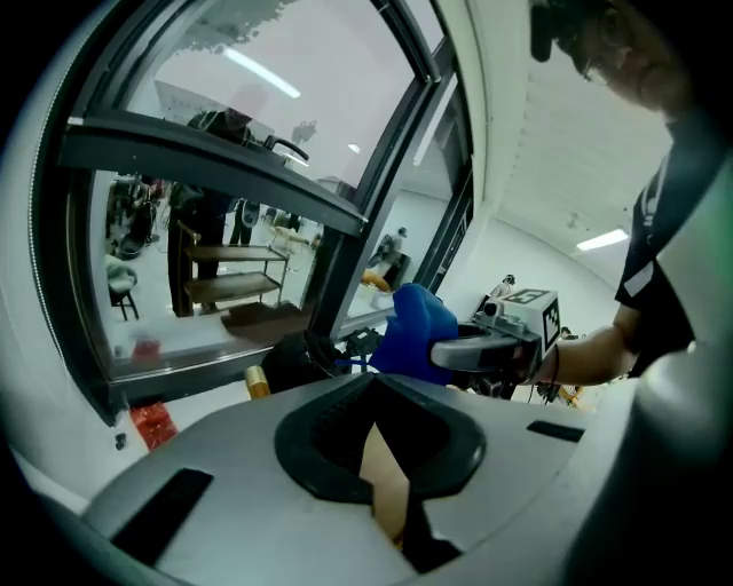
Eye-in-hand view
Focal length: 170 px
(1) depth from camera for point [392, 185]
1. 61.9 cm
2. 39.5 cm
Solution: 1.
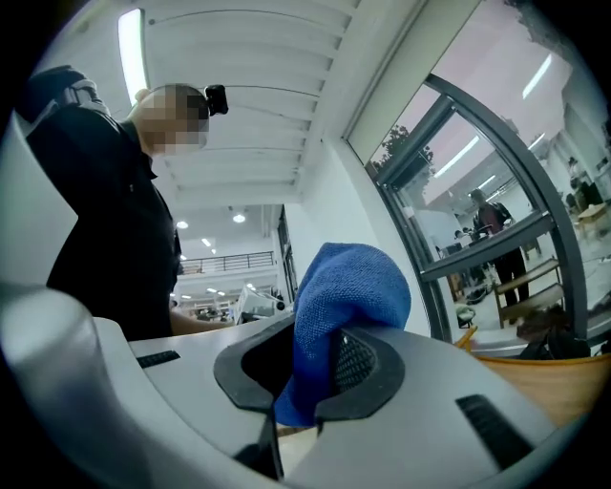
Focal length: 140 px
(2) depth from camera for point [370, 124]
1. 102.4 cm
2. 47.9 cm
Solution: 1.
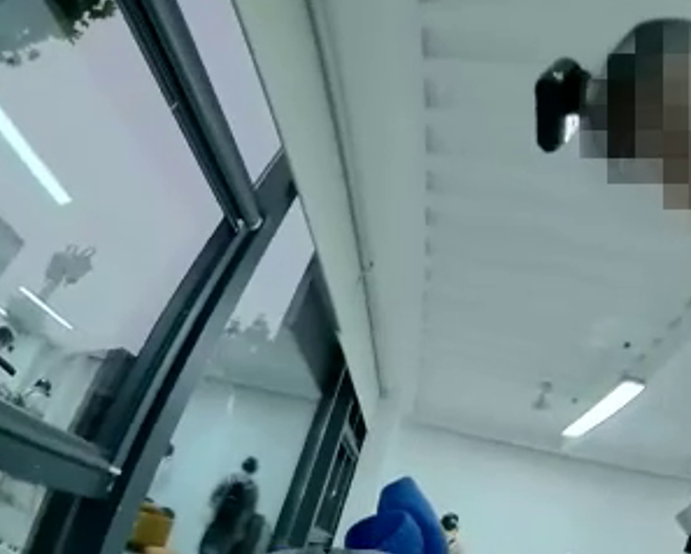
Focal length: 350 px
(3) depth from camera for point [633, 399]
1. 133.2 cm
2. 259.1 cm
3. 504.1 cm
Solution: 2.
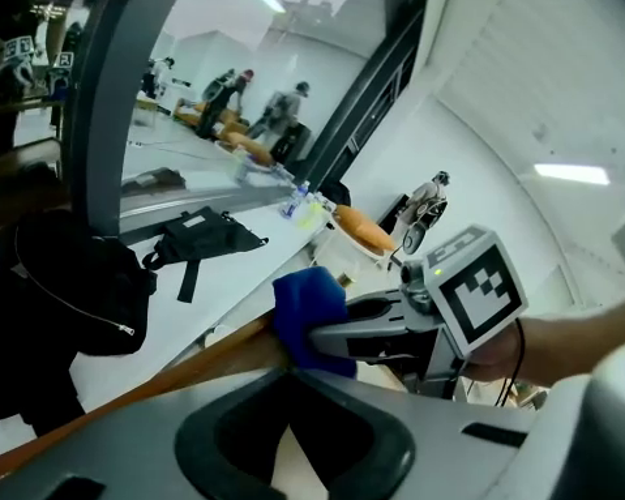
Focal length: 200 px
(4) depth from camera for point [410, 166]
1. 434.3 cm
2. 251.6 cm
Solution: 2.
